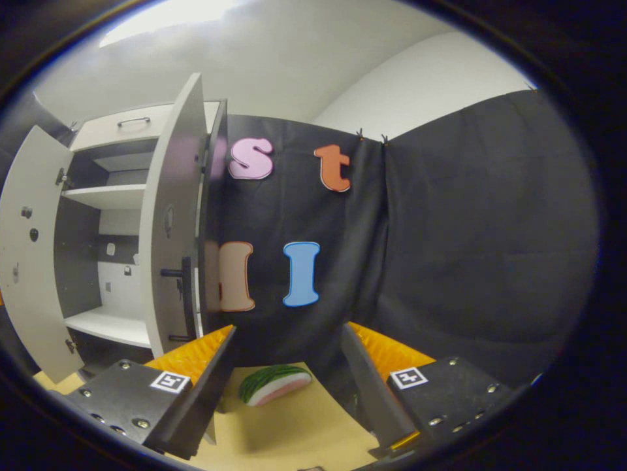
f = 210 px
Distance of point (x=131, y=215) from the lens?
558 mm
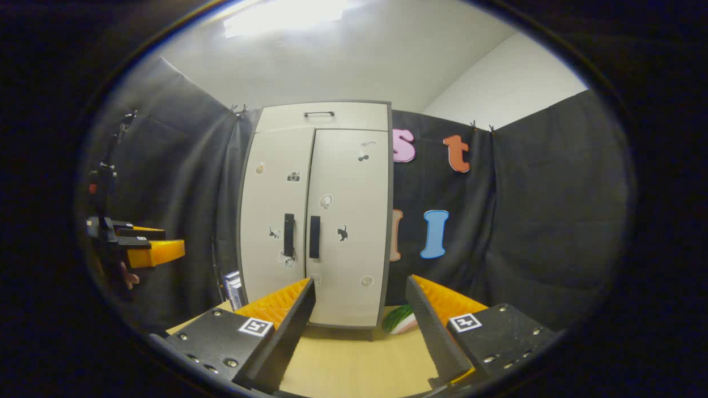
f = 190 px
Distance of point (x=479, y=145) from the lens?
1006 mm
